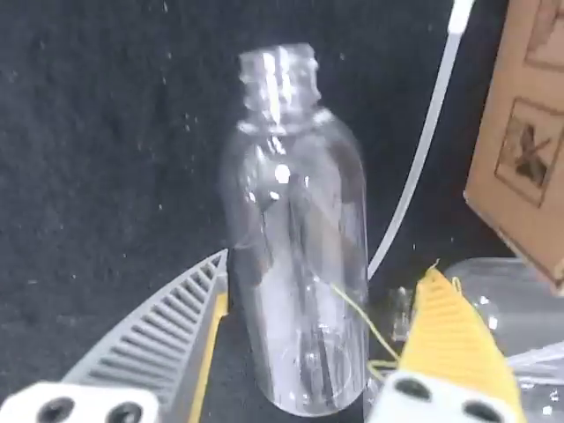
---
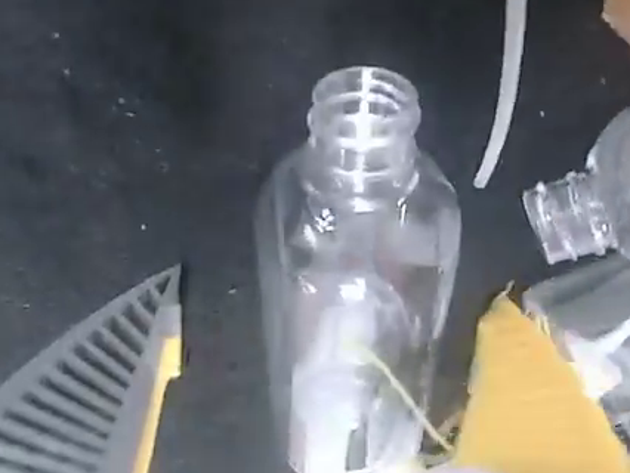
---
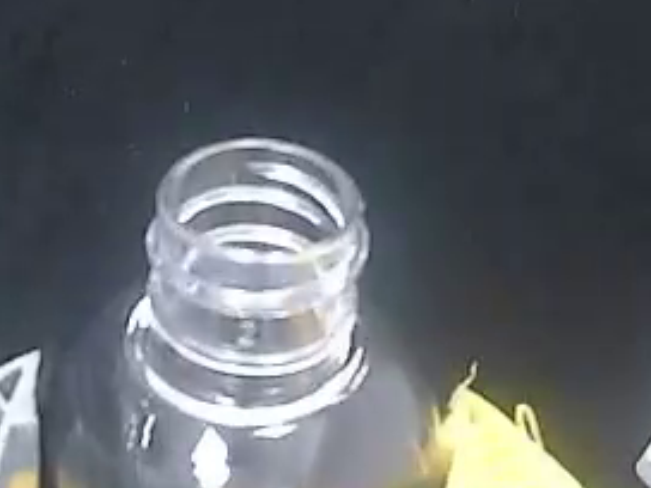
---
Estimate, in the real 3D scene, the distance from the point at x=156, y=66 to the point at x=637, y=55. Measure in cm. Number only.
11.3
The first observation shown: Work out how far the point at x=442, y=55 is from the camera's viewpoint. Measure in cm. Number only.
12.4
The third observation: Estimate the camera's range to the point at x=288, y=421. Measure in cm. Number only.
11.5
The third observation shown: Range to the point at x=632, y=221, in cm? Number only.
25.9
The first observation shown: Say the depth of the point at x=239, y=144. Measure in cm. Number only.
12.8
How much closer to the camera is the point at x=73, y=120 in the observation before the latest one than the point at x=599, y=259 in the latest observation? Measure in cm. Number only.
12.7
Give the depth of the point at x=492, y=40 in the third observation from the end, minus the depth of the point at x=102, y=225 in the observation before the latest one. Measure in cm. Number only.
-2.7
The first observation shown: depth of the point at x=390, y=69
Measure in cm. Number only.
12.6
